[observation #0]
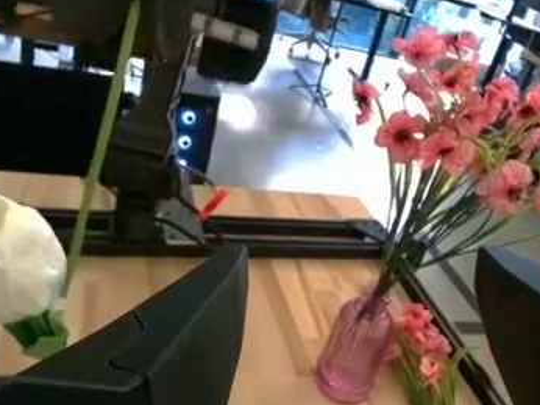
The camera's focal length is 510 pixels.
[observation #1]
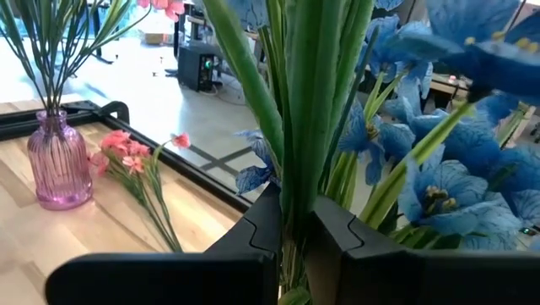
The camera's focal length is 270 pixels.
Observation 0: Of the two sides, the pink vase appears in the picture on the right.
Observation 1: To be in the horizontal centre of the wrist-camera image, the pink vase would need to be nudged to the right.
